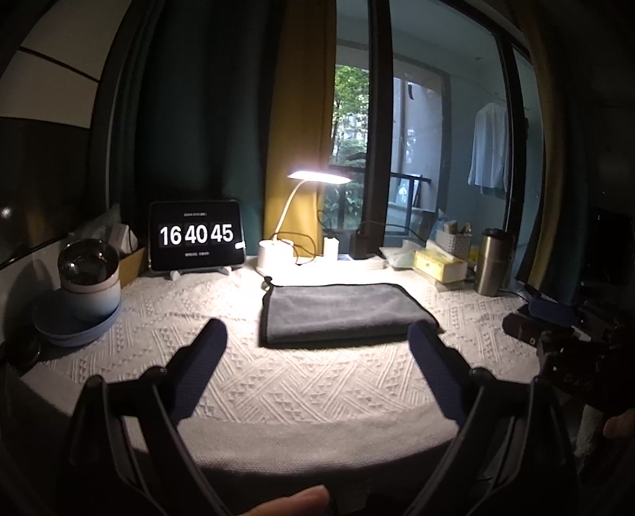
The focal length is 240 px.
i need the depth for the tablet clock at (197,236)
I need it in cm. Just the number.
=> 55.3
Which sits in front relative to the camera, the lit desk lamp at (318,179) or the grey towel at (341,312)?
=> grey towel
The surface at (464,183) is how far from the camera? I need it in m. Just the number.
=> 2.047
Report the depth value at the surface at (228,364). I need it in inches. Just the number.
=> 11.0
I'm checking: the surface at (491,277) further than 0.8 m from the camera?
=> no
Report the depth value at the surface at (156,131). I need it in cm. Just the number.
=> 48.8
